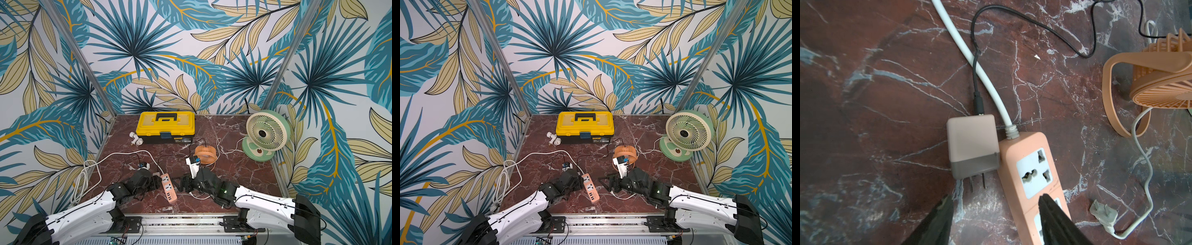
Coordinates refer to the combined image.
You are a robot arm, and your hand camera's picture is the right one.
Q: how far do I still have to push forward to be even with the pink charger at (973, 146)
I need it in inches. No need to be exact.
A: It's 1 in.
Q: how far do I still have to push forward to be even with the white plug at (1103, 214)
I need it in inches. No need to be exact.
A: It's 2 in.
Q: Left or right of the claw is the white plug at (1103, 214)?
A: Right, as far as I can tell.
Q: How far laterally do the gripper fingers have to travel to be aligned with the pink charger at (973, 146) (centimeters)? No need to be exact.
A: Just about 2 cm left.
